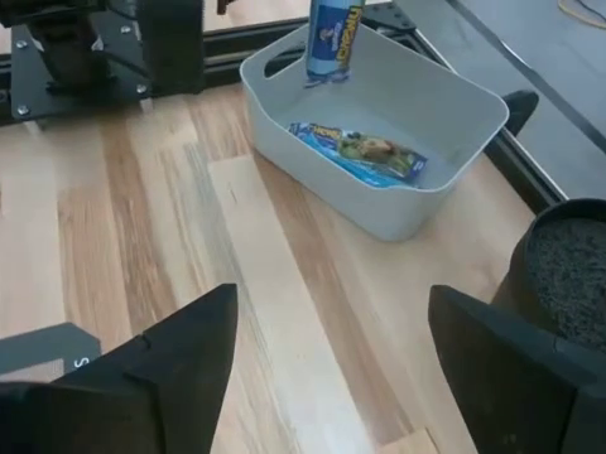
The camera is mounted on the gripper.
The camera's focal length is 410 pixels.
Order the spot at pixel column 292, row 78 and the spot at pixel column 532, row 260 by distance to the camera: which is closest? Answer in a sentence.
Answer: Of the spot at pixel column 292, row 78 and the spot at pixel column 532, row 260, the camera is closer to the spot at pixel column 532, row 260.
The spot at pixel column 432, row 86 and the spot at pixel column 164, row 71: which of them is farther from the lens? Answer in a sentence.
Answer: In this photo, of the spot at pixel column 432, row 86 and the spot at pixel column 164, row 71, the more distant one is the spot at pixel column 432, row 86.
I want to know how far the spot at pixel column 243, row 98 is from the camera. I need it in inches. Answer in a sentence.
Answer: Judging by eye, the spot at pixel column 243, row 98 is 17.6 inches from the camera.
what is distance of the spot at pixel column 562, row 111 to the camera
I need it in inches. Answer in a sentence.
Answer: Along the camera's viewing axis, the spot at pixel column 562, row 111 is 77.7 inches out.
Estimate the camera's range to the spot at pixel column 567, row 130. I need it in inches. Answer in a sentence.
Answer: The estimated depth of the spot at pixel column 567, row 130 from the camera is 74.8 inches.
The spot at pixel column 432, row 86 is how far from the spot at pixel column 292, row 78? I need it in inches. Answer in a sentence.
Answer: The real-world distance between the spot at pixel column 292, row 78 and the spot at pixel column 432, row 86 is approximately 5.2 inches.
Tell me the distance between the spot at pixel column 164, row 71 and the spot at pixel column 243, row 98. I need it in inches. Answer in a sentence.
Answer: The distance separating the spot at pixel column 164, row 71 and the spot at pixel column 243, row 98 is roughly 10.2 inches.
